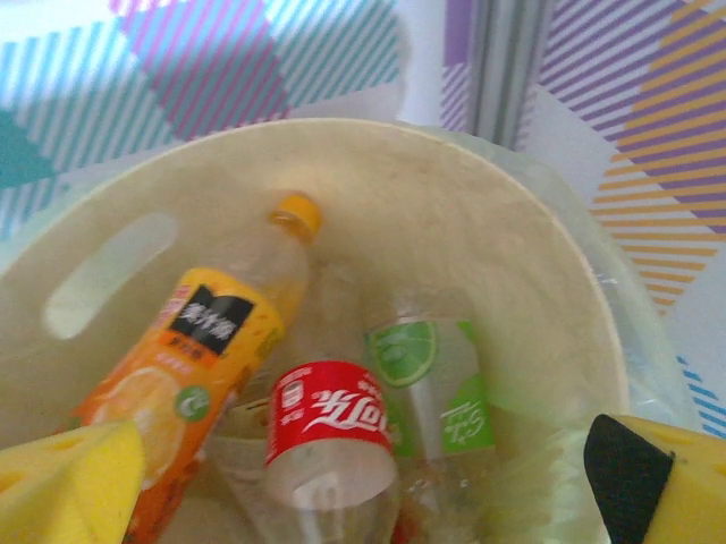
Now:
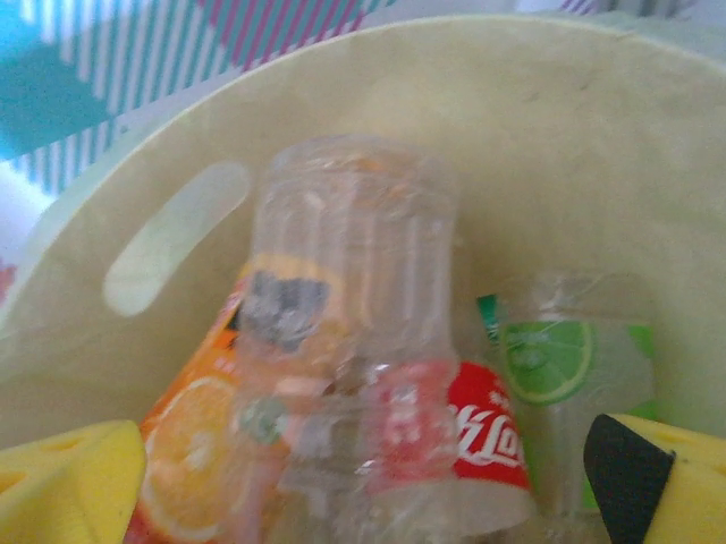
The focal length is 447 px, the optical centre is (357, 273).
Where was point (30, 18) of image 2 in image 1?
out of view
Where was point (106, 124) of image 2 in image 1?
[49, 179]
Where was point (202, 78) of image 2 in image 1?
[147, 147]
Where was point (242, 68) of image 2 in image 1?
[182, 141]
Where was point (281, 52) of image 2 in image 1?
[220, 132]
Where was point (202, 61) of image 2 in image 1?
[149, 134]
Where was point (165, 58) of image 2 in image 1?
[115, 129]
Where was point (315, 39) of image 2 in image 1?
[249, 123]
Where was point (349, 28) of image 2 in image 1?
[278, 118]
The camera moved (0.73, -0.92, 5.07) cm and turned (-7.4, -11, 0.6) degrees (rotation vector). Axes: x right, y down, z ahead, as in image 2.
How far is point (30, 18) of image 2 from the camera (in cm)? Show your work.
In image 1: out of view, so can't triangulate
Estimated depth ~ 23.8 cm
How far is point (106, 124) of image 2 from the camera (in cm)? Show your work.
In image 1: (49, 179)
Lens distortion: small
Corrected for the turn = (49, 179) rotated by (7.4, 11, -0.6) degrees = (153, 133)
Shift in x = 153 - 106 = 47 px
Pixels from centre = 153 - 357 = -204 px
Depth = (focal length * move right - pixels from centre * move ahead) / shift = (447 * 0.73 - (-204) * 5.07) / 47 = (326.31 - (-1034.28)) / 47 = 1360.59 / 47 = 28.9 cm
